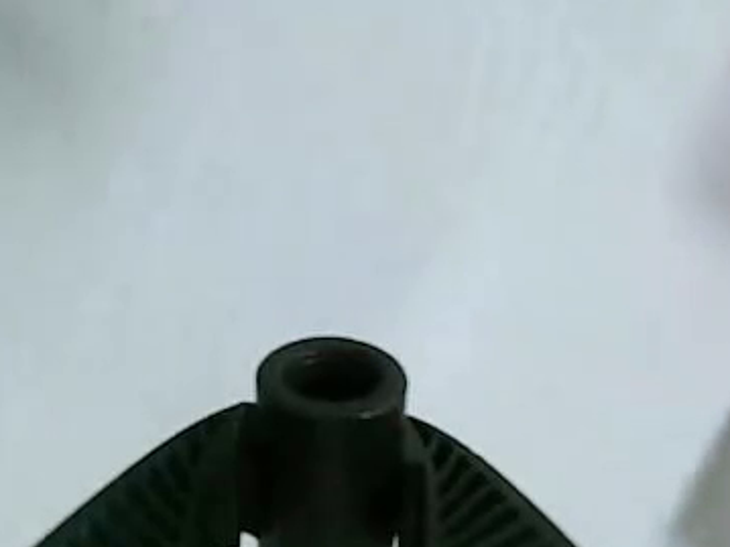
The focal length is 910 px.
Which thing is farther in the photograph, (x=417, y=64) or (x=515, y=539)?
(x=417, y=64)

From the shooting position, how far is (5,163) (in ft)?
0.667

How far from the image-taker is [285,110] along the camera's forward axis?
8.67 inches

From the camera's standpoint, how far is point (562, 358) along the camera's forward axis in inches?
9.84

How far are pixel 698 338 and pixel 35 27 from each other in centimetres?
19.1

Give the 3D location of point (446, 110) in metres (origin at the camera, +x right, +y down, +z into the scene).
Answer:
(0.020, -0.041, 0.232)

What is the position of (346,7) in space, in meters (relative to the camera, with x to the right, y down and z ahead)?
(-0.004, -0.063, 0.222)

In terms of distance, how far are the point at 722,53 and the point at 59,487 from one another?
20.5 cm

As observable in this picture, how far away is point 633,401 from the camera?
0.258 m

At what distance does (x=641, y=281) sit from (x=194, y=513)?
0.178 metres

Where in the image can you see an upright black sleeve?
(328, 399)

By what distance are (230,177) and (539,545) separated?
138 millimetres

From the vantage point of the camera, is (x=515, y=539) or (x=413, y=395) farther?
(x=413, y=395)

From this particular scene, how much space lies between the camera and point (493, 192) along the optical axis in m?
0.238

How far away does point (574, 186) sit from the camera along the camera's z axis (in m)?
0.245

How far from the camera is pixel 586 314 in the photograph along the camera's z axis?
250 millimetres

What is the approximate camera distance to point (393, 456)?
125 mm

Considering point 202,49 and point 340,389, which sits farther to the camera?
point 202,49
